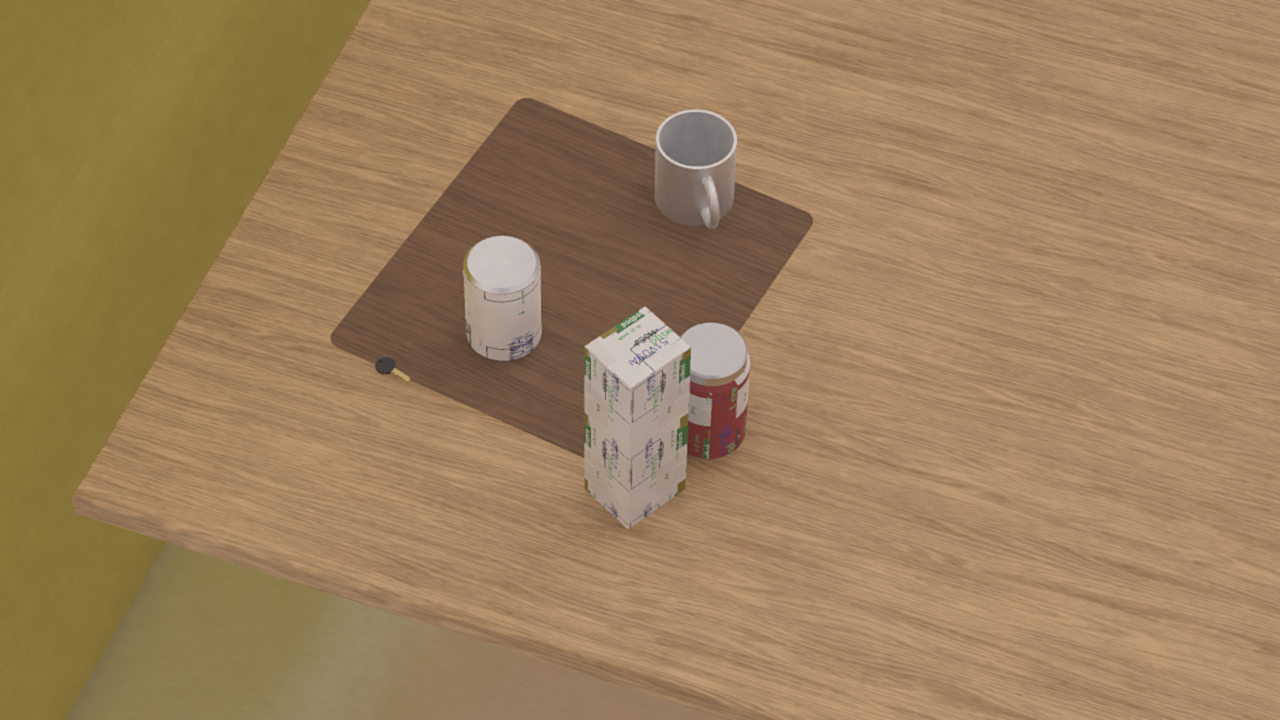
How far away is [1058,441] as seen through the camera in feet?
9.763

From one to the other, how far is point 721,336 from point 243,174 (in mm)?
921

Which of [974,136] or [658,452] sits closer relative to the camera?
[658,452]

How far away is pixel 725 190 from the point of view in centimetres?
312.1

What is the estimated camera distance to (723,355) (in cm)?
287.1

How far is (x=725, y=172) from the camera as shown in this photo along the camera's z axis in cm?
309.8

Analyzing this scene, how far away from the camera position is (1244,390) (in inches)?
118.83

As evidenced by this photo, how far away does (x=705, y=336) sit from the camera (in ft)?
9.466

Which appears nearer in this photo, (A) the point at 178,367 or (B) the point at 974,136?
(A) the point at 178,367

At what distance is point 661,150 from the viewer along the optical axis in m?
3.090

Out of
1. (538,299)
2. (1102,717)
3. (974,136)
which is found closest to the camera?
(1102,717)

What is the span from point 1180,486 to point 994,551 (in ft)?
0.654

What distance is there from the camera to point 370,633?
3.629 metres

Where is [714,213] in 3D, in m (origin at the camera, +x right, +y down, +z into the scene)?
(0.074, -0.146, 3.078)

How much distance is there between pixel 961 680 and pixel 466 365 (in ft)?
1.926

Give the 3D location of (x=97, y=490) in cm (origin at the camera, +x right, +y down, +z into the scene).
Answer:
(-51.5, 12.4, 292.3)

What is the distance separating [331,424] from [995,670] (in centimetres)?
68.1
